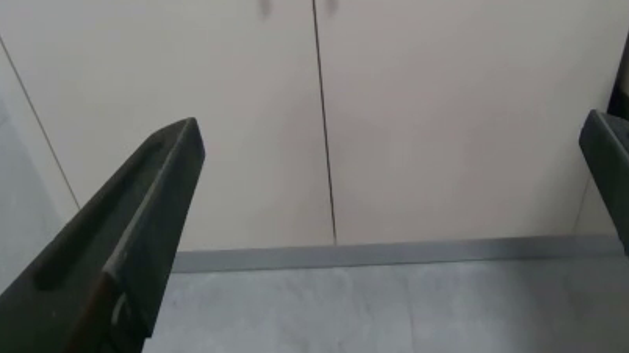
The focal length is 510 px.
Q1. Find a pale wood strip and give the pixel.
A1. No pale wood strip in view, so I can't say.

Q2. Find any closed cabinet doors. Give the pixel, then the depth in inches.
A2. (326, 53), 25.9 inches

